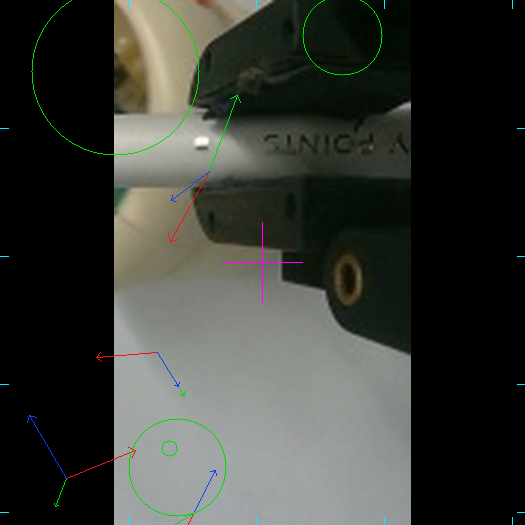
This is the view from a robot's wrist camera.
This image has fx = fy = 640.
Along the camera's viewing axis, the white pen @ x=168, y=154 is 9 cm out.
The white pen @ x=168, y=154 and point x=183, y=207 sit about 8 cm from each other.
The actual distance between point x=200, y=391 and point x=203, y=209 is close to 19 cm.
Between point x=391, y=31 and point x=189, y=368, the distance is 22 cm.
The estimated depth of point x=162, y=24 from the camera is 16 cm.
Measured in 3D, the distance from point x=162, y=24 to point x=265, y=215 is 10 cm.
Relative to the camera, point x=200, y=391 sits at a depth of 27 cm.
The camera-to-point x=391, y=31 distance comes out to 7 cm.
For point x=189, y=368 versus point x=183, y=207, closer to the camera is point x=183, y=207.
